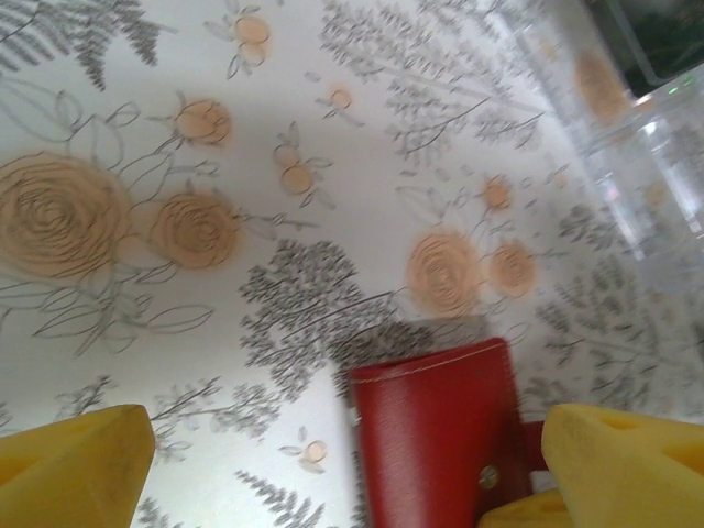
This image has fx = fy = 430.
Question: I want to know how far point (623,155) is from the camera. Give it in mm.
Answer: Approx. 265 millimetres.

Question: I need to know if point (224,22) is closer than 100 millimetres to the camera.
Answer: No.

Question: Is point (440,358) in front of point (603,427), as seen from the camera?
Answer: No.

Question: Depth reading at point (145,323), in mm?
Answer: Approx. 137 millimetres.

Question: Estimate the camera's range to point (165,182). Give it in mm.
Answer: Approx. 146 millimetres.

Question: Between point (603,427) and point (145,323), how far is it, in mm?
Answer: Approx. 129 millimetres.

Question: Depth estimate for point (177,111), please. Give it in mm.
Answer: Approx. 151 millimetres.

